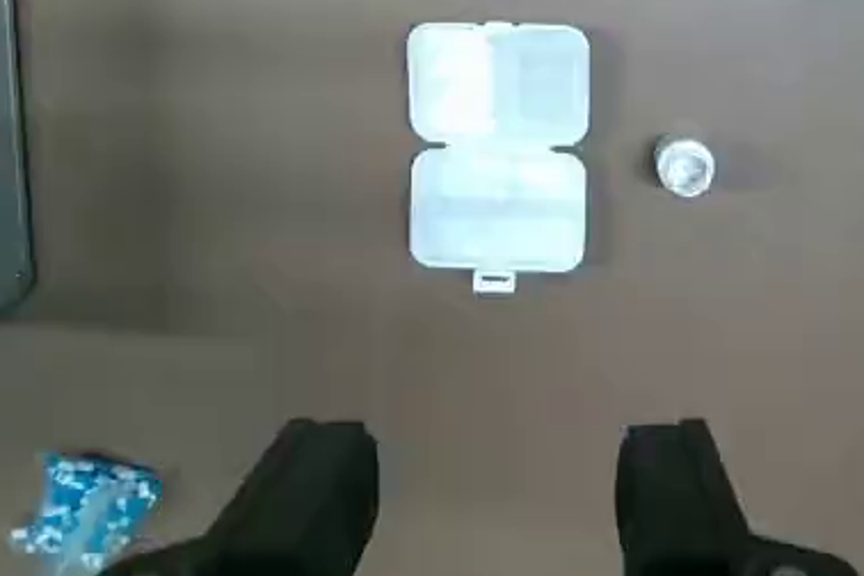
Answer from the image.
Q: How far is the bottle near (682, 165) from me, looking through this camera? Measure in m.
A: About 0.530 m.
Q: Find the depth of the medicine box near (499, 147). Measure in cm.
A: About 55.2 cm.
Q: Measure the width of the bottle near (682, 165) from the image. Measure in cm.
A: About 3.8 cm.
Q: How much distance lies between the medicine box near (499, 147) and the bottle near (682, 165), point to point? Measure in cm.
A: About 11.3 cm.
